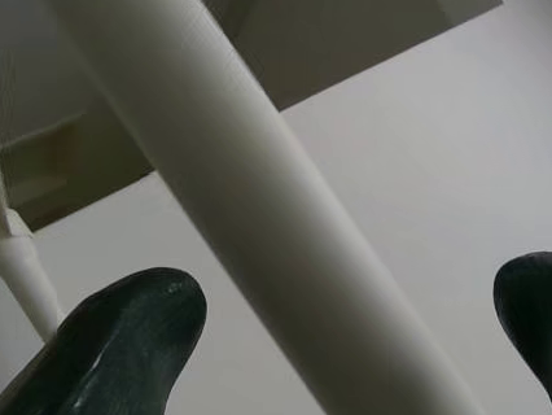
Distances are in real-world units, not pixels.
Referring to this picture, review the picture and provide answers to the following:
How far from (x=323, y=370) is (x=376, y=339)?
1.0cm

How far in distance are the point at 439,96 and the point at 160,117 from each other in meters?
0.814

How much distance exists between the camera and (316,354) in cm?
8.7

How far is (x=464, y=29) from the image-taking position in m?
0.877

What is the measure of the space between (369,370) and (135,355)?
3.8 centimetres

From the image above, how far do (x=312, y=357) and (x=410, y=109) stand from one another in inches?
30.82

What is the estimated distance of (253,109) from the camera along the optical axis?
0.089 m

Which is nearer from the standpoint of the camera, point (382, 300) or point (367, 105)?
point (382, 300)

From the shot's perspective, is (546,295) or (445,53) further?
(445,53)

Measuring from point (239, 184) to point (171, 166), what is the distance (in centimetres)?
1.2

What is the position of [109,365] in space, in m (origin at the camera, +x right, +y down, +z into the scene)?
(-0.021, 0.020, 0.066)

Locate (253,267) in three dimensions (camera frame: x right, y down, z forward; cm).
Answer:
(-0.4, 1.0, 8.8)

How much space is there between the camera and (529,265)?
0.086 meters

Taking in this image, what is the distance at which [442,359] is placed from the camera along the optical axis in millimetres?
93

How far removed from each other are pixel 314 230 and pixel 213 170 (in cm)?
1.9

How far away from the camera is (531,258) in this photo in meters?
0.086

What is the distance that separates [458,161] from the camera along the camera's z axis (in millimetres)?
804

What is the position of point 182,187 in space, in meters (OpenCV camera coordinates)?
(-0.016, -0.003, 0.090)

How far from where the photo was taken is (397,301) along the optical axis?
0.092 metres

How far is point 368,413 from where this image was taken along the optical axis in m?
0.085
